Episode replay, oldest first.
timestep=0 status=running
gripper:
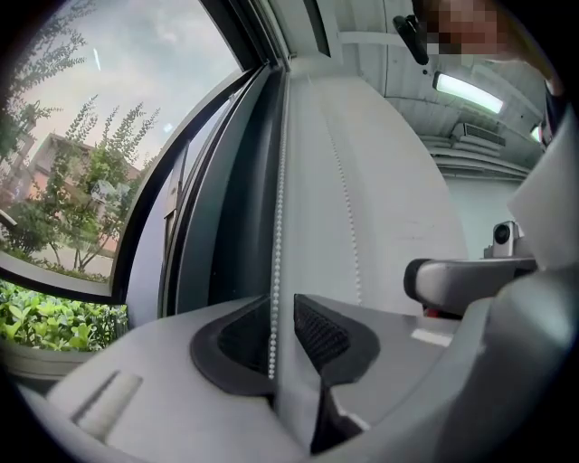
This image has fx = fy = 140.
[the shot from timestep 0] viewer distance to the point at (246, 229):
0.129 m
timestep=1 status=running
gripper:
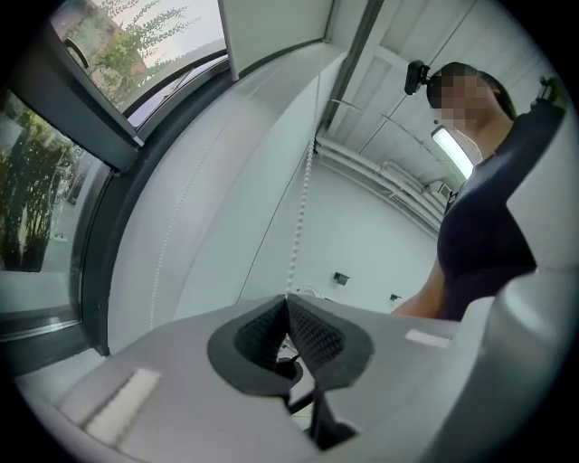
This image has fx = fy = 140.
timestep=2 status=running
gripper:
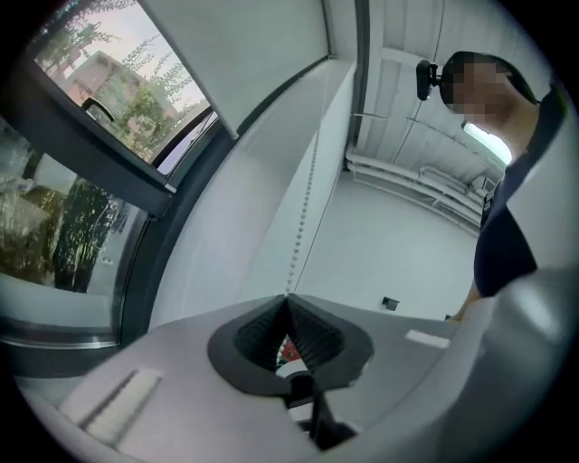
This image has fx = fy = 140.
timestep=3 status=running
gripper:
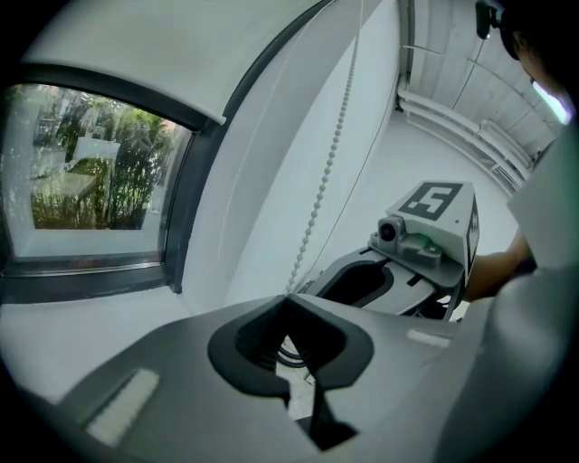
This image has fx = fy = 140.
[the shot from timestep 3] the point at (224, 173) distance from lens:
0.307 m
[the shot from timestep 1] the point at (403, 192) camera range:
1.733 m
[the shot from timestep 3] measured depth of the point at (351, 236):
1.548 m
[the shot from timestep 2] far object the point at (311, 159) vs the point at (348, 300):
The point at (348, 300)
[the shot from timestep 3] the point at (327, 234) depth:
0.966 m
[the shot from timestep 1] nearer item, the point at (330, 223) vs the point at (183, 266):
The point at (183, 266)
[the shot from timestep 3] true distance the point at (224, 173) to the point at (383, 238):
0.342 m
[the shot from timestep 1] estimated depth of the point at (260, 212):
0.588 m
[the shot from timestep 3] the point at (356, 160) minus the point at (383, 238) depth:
0.492 m
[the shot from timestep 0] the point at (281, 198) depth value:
0.179 m
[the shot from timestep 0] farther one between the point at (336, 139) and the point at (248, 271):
The point at (336, 139)
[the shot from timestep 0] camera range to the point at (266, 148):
0.168 m
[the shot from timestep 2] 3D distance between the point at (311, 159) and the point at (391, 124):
1.787 m
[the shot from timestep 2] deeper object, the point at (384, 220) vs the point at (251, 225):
The point at (384, 220)
